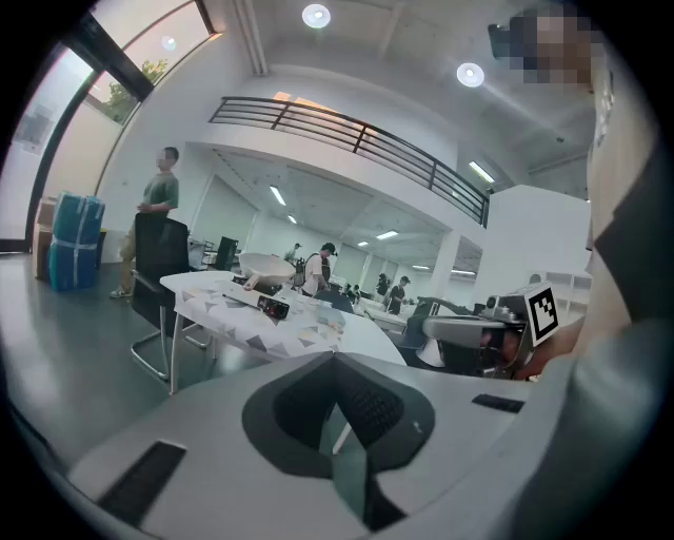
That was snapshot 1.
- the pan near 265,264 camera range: 2.9 ft.
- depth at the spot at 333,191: 11.0 ft.
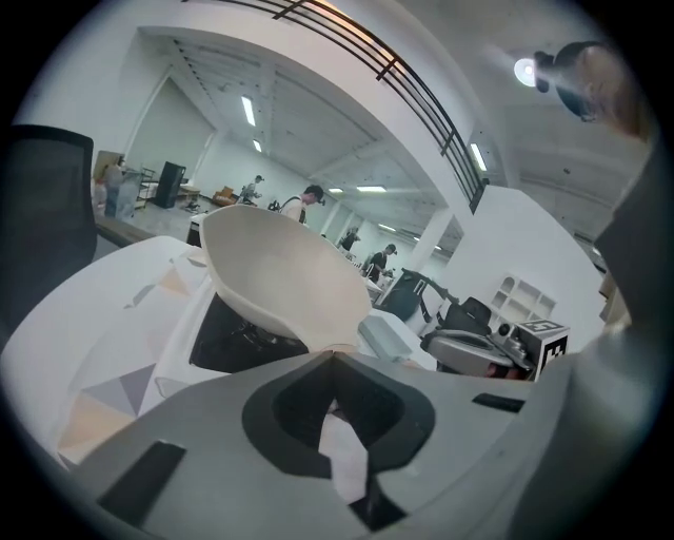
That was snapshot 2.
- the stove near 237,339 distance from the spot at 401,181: 12.3 ft.
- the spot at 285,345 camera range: 0.7 ft.
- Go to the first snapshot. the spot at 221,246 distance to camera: 13.7 ft.
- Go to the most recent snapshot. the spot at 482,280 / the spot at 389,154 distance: 9.0 ft.
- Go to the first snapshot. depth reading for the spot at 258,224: 17.5 ft.
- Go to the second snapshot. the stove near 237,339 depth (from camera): 0.6 ft.
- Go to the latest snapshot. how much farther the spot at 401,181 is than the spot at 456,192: 2.3 ft.
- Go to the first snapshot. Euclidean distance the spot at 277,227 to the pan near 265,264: 16.6 ft.
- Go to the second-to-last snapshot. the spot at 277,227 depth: 17.7 ft.
